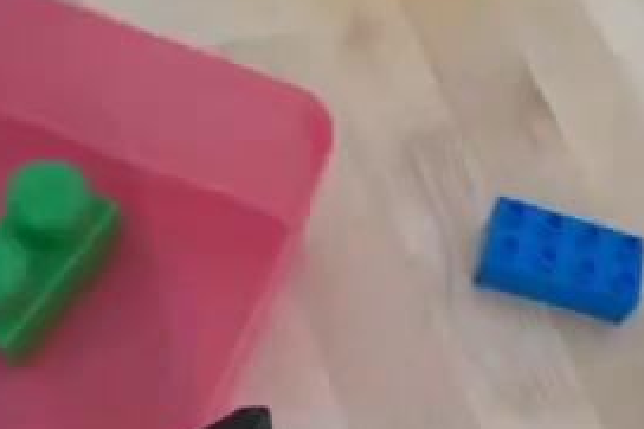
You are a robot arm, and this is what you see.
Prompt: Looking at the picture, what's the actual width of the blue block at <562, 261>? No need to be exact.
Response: 36 millimetres

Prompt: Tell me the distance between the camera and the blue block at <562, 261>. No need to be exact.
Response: 297 millimetres

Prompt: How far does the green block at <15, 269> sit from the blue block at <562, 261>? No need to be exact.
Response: 191 millimetres

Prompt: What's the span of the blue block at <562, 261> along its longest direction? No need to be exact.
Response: 63 millimetres

